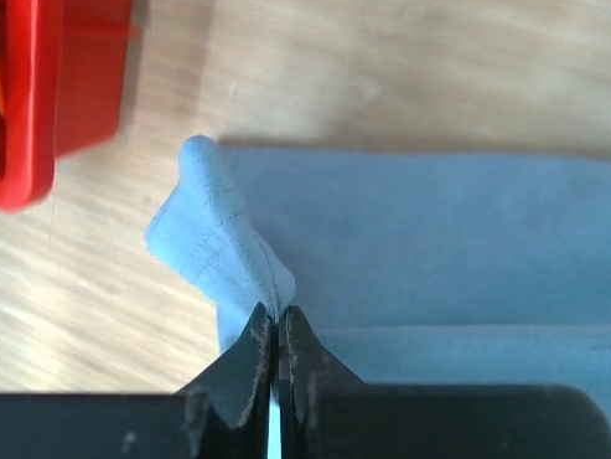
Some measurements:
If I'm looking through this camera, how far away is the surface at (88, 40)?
0.204 m.

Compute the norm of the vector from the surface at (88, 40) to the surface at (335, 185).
0.122 m.

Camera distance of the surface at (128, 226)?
0.278 m.

